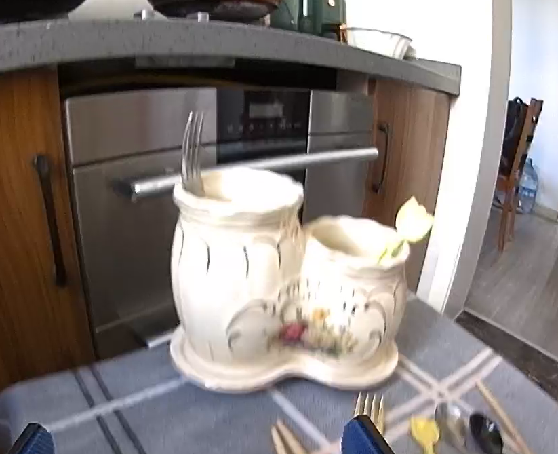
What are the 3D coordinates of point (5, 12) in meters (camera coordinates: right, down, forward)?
(-0.368, -0.344, 0.462)

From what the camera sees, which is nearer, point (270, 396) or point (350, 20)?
point (270, 396)

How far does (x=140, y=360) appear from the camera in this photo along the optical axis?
1.058 feet

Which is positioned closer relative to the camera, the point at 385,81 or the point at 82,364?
the point at 82,364

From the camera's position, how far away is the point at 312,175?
71.4 cm

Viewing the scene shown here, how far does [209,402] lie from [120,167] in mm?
290

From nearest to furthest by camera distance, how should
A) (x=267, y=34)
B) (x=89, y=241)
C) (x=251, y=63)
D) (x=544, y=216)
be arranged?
(x=89, y=241) → (x=267, y=34) → (x=251, y=63) → (x=544, y=216)

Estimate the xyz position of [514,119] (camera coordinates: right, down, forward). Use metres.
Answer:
(1.259, -0.622, 1.928)

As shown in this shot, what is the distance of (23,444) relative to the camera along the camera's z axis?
7.6 cm

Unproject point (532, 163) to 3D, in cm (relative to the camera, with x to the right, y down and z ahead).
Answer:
(219.0, -65.4, 310.4)

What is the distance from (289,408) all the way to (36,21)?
662 mm

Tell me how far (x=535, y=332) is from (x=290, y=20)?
1395mm

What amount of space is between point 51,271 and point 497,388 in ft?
1.58

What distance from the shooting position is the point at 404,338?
392 mm

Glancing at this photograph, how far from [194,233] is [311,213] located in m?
0.51

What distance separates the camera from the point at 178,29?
1.389 ft

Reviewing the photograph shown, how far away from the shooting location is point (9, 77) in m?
0.33

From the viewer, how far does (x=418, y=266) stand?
124.9 centimetres

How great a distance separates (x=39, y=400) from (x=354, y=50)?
0.67 meters

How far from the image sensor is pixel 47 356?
434mm

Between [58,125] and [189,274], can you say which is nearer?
[189,274]

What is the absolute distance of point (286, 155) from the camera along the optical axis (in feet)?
2.15

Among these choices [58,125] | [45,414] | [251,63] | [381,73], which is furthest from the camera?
[381,73]
